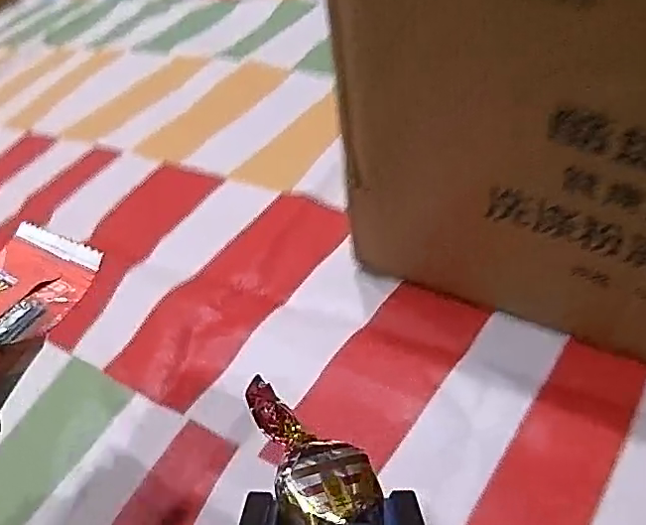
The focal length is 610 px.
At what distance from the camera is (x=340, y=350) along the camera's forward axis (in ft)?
0.71

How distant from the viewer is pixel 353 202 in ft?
0.71

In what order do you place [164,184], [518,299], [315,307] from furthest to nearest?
1. [164,184]
2. [315,307]
3. [518,299]

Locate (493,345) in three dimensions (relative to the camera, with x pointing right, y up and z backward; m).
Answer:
(0.061, -0.029, -0.210)

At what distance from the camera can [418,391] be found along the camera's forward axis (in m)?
0.20

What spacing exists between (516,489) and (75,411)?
157 mm

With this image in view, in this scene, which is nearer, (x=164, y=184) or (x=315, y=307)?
(x=315, y=307)

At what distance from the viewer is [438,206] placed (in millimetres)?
196

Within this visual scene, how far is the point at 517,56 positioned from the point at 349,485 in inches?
4.33

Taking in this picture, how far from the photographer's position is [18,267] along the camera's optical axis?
133 mm

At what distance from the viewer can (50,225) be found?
293 millimetres

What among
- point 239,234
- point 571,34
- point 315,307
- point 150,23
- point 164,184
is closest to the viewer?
point 571,34

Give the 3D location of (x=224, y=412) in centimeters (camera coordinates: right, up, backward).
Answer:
(-3.4, -5.1, -20.3)

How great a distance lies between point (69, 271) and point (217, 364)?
0.315 ft

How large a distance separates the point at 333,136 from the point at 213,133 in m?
0.07

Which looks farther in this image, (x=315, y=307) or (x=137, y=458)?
(x=315, y=307)

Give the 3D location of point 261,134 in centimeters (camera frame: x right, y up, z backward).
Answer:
(-3.3, 6.9, -32.4)

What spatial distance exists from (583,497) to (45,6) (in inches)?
26.98

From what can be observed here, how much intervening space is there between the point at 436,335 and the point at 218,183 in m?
0.14

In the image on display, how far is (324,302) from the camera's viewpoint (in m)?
0.23

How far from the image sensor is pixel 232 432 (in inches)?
7.76

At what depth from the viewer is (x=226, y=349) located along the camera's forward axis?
0.730 feet
